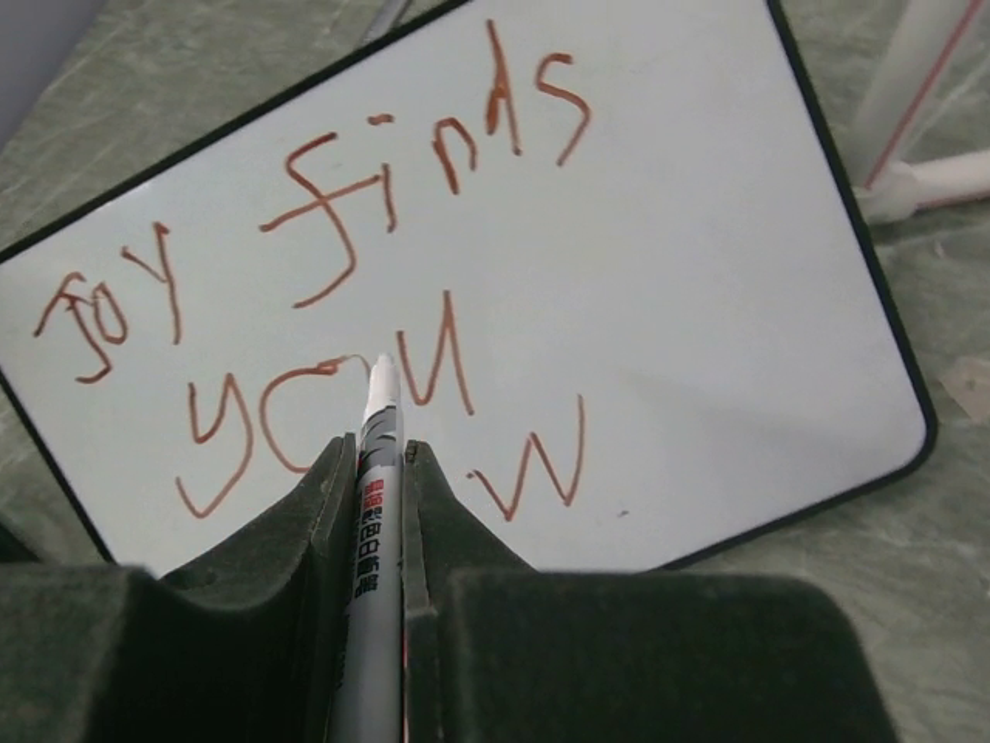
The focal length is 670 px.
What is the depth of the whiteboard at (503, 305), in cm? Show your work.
Physical size ≈ 41.4 cm
Opposite edges: (61, 477), (838, 176)
Size in pixels = √((838 - 61)² + (477 - 176)²) = 833 px
Depth = focal length × physical size / size in pixels = 670 × 41.4 / 833 = 33.3 cm
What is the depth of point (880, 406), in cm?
32.2
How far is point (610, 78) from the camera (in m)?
0.303
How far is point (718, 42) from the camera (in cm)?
29.7
